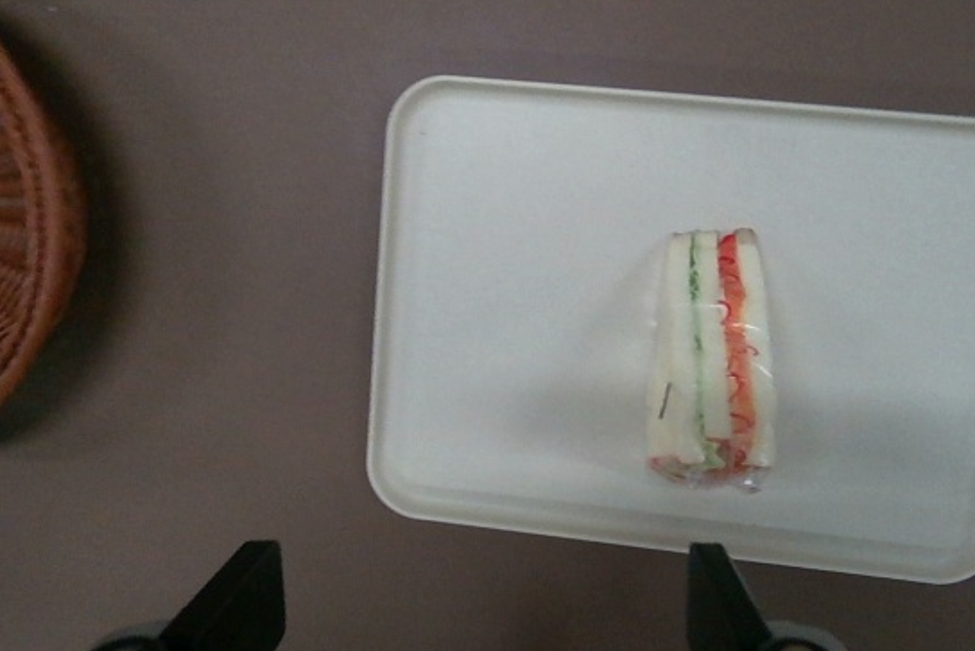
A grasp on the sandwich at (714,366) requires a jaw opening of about 0.064 m.
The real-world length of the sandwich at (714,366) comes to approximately 0.141 m.
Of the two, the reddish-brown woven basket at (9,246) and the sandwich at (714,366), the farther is the reddish-brown woven basket.
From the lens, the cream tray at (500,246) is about 0.408 m away.
